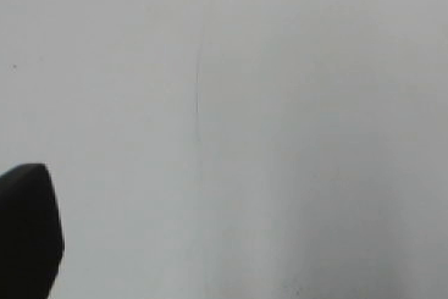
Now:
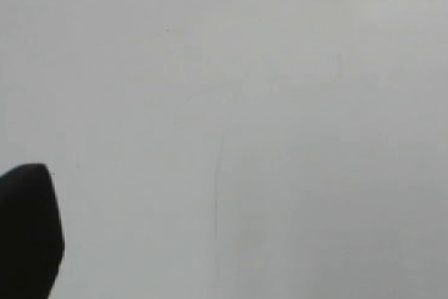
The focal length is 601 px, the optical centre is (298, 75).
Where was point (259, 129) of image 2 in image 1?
[242, 19]
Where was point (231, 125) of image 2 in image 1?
[210, 13]
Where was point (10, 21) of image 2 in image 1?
out of view
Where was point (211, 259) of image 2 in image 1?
[192, 164]
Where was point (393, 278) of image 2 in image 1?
[385, 186]
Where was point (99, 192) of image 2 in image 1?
[65, 88]
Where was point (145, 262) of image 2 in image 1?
[121, 167]
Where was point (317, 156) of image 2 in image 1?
[307, 51]
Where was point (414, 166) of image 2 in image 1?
[412, 64]
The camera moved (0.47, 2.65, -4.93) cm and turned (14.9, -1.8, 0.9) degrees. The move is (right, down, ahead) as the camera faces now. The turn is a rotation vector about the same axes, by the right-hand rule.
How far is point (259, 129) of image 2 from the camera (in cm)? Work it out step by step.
Match in image 1: (242, 19)
Lens distortion: small
With the camera's turn undone = (242, 19) rotated by (-14.9, 1.8, -0.9) degrees = (261, 177)
Disparity in y = 177 − 129 = 48 px
Pixels from centre = 177 − 75 = 102 px
Depth = (focal length × move down − pixels from centre × move ahead) / disparity = (601 × 2.65 − 102 × (-4.93)) / 48 = (1592.65 − (-502.86)) / 48 = 2095.51 / 48 = 43.7 cm
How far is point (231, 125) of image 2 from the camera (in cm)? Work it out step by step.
Match in image 1: (210, 13)
Lens distortion: small
With the camera's turn undone = (210, 13) rotated by (-14.9, 1.8, -0.9) degrees = (229, 171)
Disparity in y = 171 − 125 = 46 px
Pixels from centre = 171 − 75 = 96 px
Depth = (focal length × move down − pixels from centre × move ahead) / disparity = (601 × 2.65 − 96 × (-4.93)) / 46 = (1592.65 − (-473.28)) / 46 = 2065.93 / 46 = 44.9 cm
